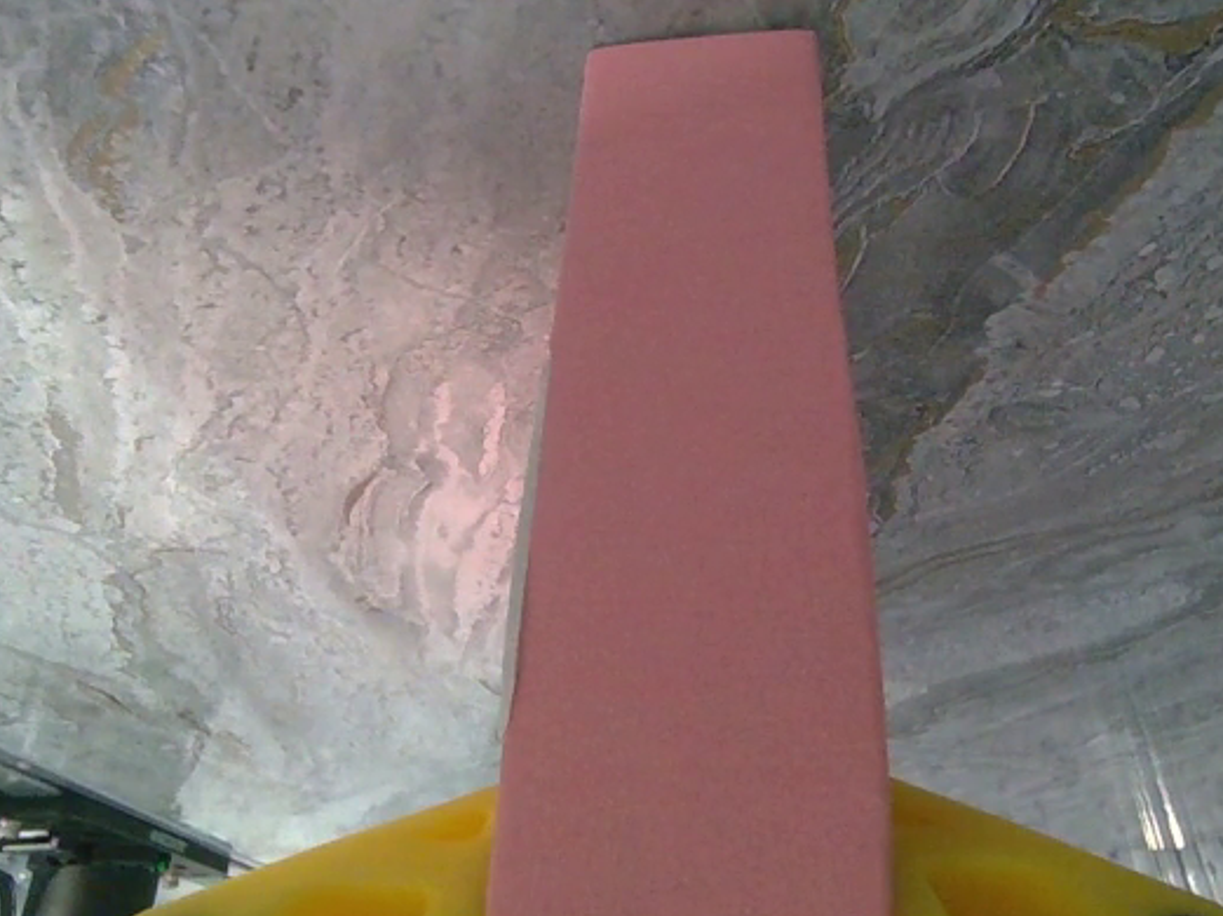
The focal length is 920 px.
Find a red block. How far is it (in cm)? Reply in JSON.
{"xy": [691, 870], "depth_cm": 6.4}
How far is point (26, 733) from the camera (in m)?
0.34
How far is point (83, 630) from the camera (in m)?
0.26
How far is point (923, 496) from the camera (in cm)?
21.4
